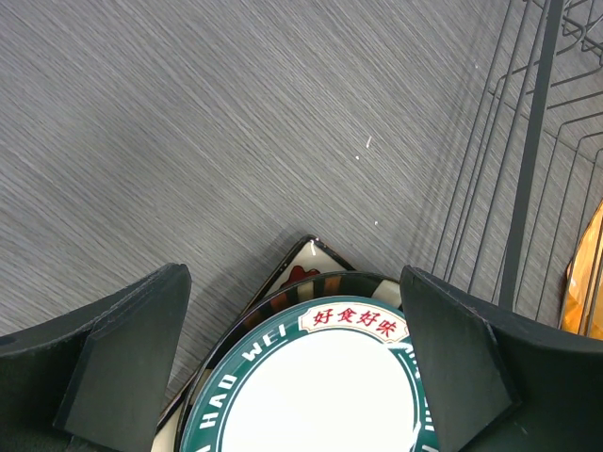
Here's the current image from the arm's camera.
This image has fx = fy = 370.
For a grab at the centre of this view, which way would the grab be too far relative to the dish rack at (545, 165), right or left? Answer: left
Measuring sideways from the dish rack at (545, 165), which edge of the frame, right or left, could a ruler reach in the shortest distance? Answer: right
